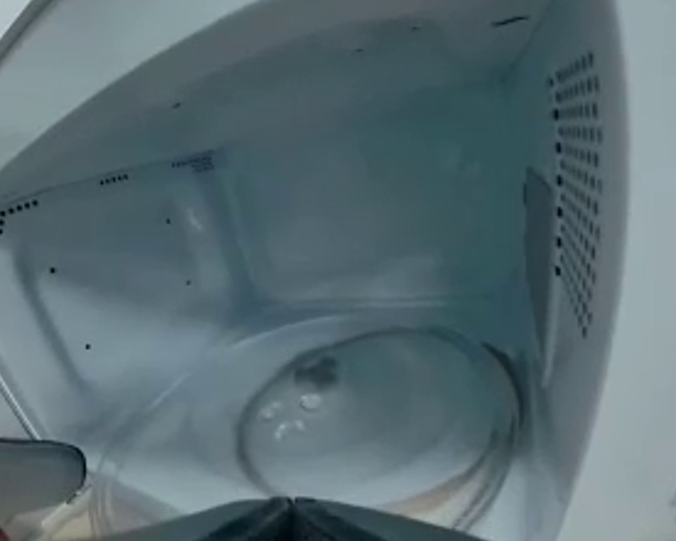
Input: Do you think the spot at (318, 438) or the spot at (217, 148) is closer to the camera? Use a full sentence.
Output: For the spot at (318, 438) versus the spot at (217, 148), closer to the camera is the spot at (318, 438).
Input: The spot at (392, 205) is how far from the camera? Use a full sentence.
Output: Looking through the camera, the spot at (392, 205) is about 32.6 cm away.
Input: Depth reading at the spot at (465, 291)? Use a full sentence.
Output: The distance between the lens and the spot at (465, 291) is 32.3 cm.
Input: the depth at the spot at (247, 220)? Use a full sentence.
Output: In this image, the depth of the spot at (247, 220) is roughly 38.7 cm.
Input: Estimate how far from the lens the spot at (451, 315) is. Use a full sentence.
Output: The spot at (451, 315) is at a depth of 29.6 cm.
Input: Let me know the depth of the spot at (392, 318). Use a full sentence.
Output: The distance between the lens and the spot at (392, 318) is 31.7 cm.
